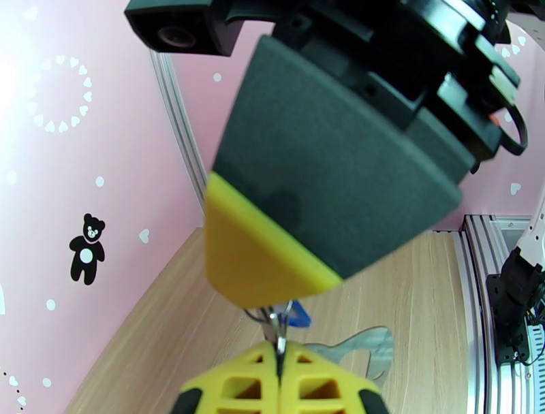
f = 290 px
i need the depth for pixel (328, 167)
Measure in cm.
The depth is 5.4 cm.

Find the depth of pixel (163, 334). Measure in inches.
Estimated at 19.9 in.

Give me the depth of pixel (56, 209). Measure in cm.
Roughly 42.3 cm from the viewpoint.

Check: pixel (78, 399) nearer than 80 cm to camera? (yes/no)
yes

